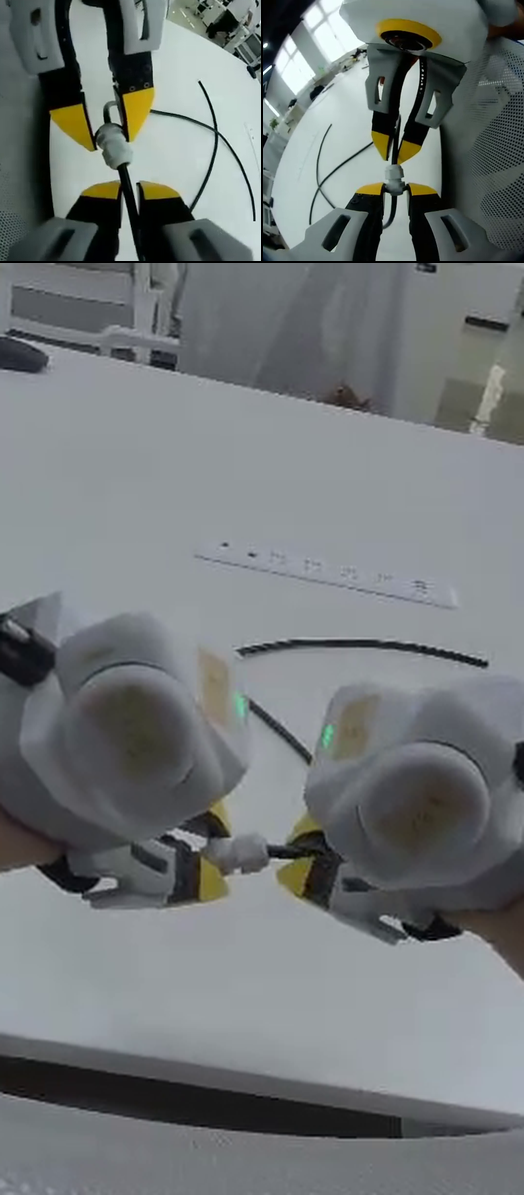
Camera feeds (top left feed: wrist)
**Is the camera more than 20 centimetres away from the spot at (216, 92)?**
Yes.

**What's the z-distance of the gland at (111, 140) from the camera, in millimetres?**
106 millimetres.

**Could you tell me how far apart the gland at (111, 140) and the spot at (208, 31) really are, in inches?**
153.5 inches.

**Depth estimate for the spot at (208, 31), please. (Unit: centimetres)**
287.0 centimetres.

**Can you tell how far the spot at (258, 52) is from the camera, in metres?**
1.765 metres.

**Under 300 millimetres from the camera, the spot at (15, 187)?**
Yes.

